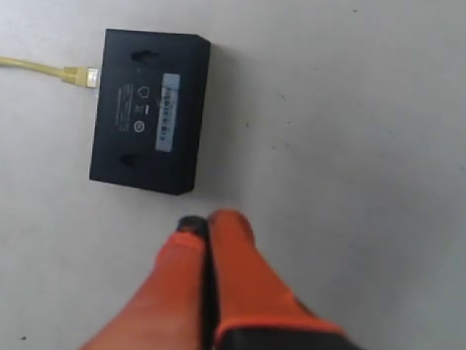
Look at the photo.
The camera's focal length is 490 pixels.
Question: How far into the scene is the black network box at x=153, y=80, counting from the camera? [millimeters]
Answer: That's 254 mm.

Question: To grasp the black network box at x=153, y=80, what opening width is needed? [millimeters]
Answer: 57 mm or so.

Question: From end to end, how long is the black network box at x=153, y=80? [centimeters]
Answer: It's about 8.1 cm long.

